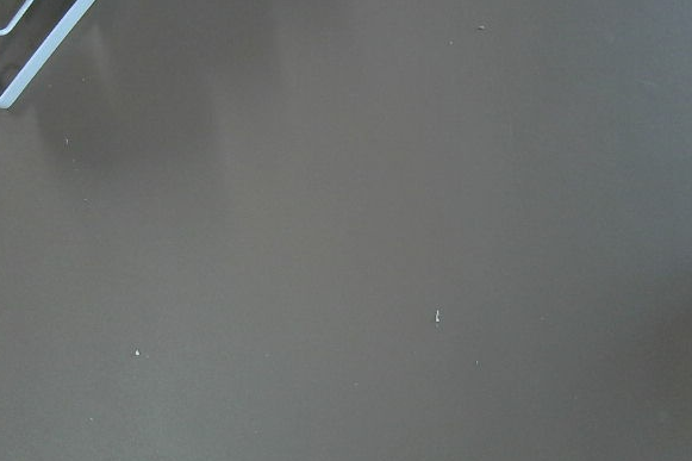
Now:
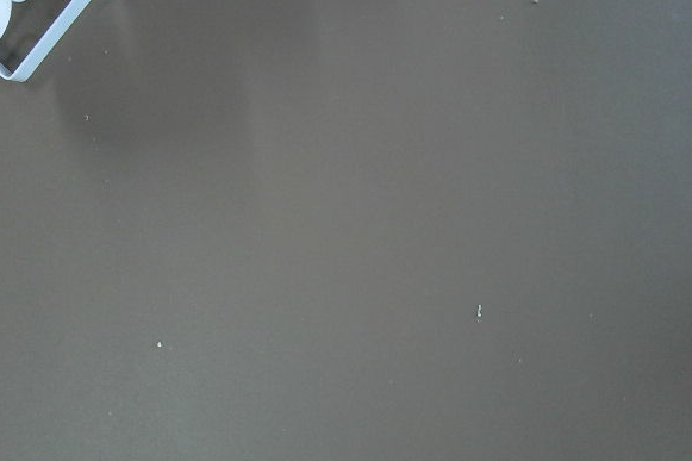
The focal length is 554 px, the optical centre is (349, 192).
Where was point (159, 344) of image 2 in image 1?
[136, 353]
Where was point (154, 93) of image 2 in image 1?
[129, 117]
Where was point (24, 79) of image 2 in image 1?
[7, 106]
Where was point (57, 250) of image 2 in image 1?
[40, 266]
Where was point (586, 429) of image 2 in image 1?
[540, 426]
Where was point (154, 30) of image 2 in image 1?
[128, 58]
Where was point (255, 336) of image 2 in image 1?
[227, 344]
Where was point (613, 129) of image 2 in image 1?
[557, 143]
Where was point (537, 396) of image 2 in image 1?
[494, 395]
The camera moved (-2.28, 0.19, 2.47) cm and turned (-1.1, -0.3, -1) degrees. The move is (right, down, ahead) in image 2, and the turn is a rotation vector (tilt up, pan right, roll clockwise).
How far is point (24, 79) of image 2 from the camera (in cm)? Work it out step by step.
In image 1: (7, 106)
Lens distortion: small
Corrected for the turn = (7, 106) rotated by (1.1, 0.3, 1) degrees = (12, 89)
Disparity in x = 12 - 24 = -12 px
Pixels from centre = 12 - 349 = -337 px
Depth = (focal length * move right - pixels from centre * move ahead) / disparity = (554 * (-2.28) - (-337) * 2.47) / (-12) = (-1263.12 - (-832.39)) / (-12) = -430.73 / (-12) = 35.9 cm
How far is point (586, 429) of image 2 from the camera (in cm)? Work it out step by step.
In image 1: (540, 426)
Lens distortion: small
Corrected for the turn = (540, 426) rotated by (1.1, 0.3, 1) degrees = (538, 417)
Disparity in x = 538 - 586 = -48 px
Pixels from centre = 538 - 349 = 189 px
Depth = (focal length * move right - pixels from centre * move ahead) / disparity = (554 * (-2.28) - 189 * 2.47) / (-48) = (-1263.12 - 466.83) / (-48) = -1729.95 / (-48) = 36.0 cm
